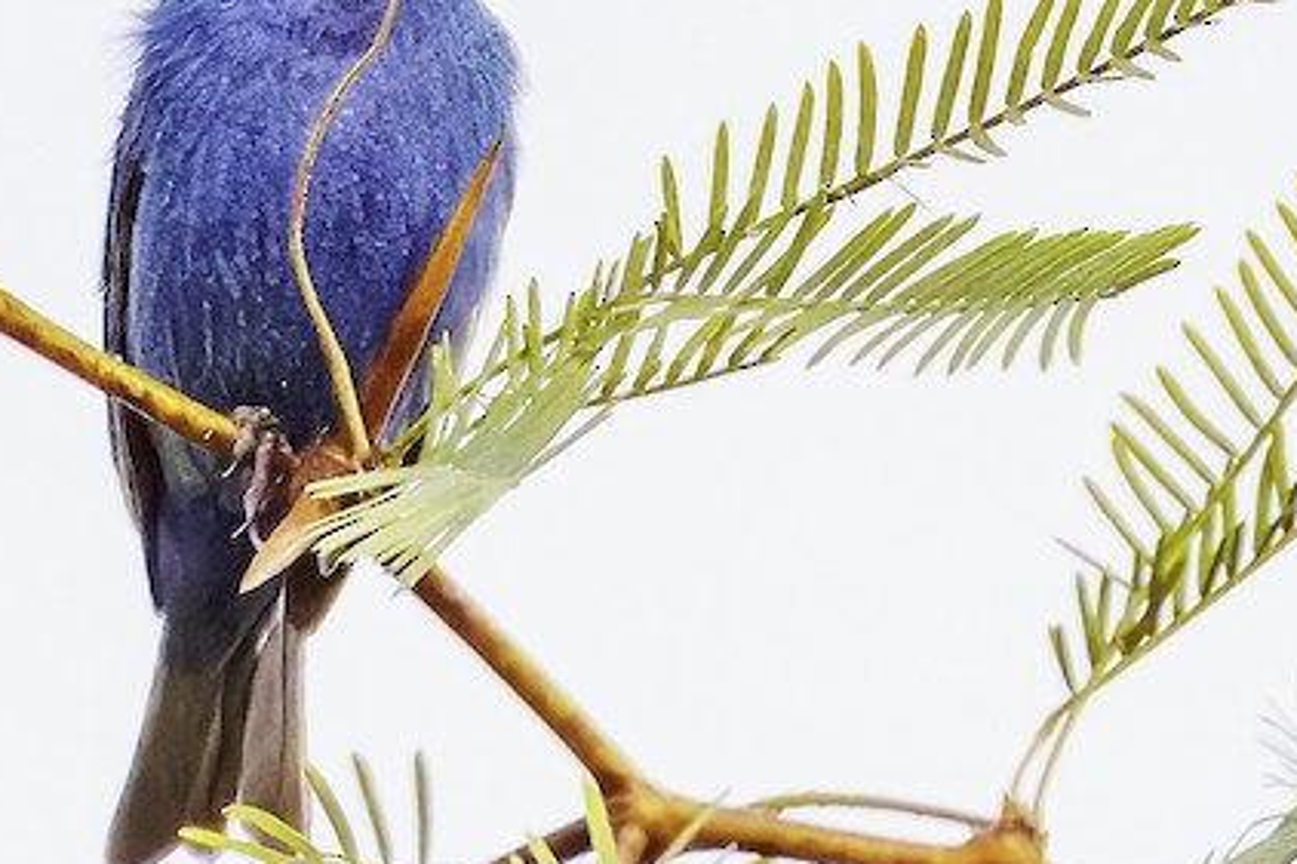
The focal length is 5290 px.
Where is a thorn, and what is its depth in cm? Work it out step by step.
Location: (425, 302)
Opposite edges: (367, 428), (499, 142)
Size in pixels = sqrt((499 - 367)^2 + (428 - 142)^2) = 315 px
Physical size ≈ 3.4 cm
Distance from the camera = focal length * physical size / size in pixels = 5290 * 3.4 / 315 = 57.1 cm
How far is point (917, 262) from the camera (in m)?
0.554
